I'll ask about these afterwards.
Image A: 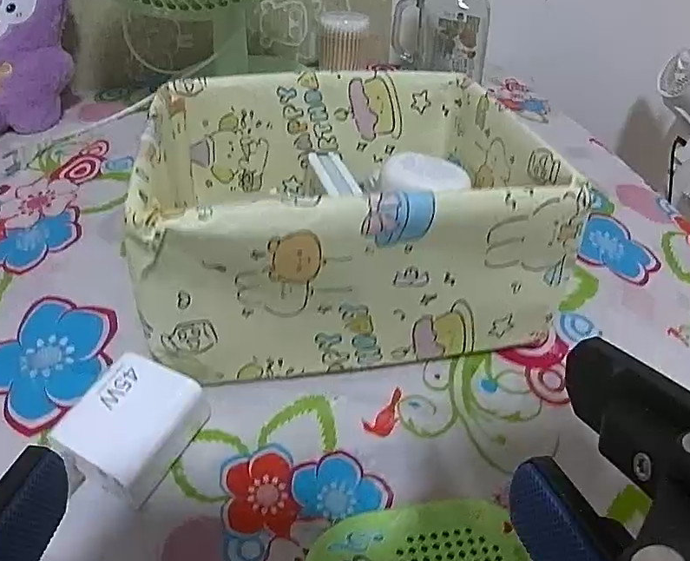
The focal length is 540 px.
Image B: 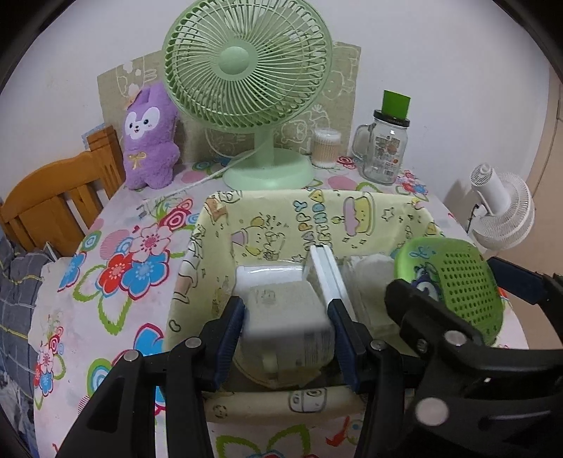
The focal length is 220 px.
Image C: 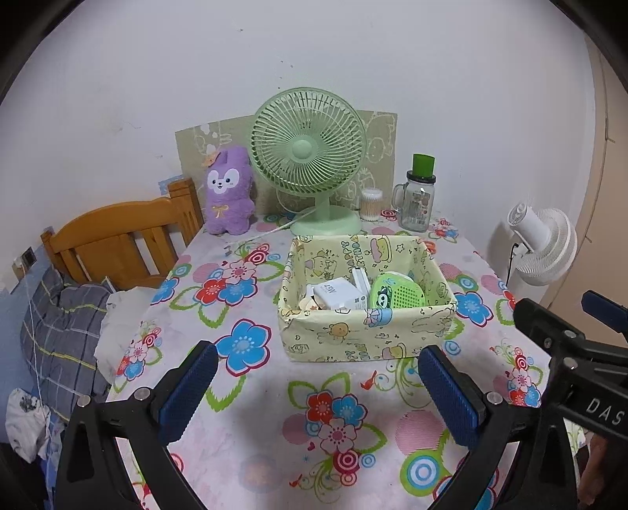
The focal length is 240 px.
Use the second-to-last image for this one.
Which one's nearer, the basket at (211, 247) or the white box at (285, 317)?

The white box.

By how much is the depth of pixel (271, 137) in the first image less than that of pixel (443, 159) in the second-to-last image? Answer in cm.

18.4cm.

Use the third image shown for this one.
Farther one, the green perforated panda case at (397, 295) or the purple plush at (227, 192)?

The purple plush.

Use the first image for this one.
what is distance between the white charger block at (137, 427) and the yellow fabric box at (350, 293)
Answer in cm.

10.2cm.

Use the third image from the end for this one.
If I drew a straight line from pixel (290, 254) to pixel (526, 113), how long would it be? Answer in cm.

45.6cm.

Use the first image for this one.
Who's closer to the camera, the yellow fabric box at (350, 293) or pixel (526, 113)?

The yellow fabric box at (350, 293).

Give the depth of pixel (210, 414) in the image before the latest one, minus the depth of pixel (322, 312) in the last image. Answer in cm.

-17.0cm.

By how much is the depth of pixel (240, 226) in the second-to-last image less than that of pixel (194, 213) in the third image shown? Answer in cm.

42.7cm.

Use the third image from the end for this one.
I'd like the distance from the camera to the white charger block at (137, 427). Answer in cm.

19.7cm.

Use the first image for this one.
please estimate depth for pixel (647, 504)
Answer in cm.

20.5cm.

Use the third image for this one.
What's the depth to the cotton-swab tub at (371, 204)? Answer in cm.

58.5cm.

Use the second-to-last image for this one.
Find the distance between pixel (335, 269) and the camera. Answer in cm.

18.1cm.

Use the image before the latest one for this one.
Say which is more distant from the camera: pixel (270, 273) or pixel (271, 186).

Pixel (271, 186).

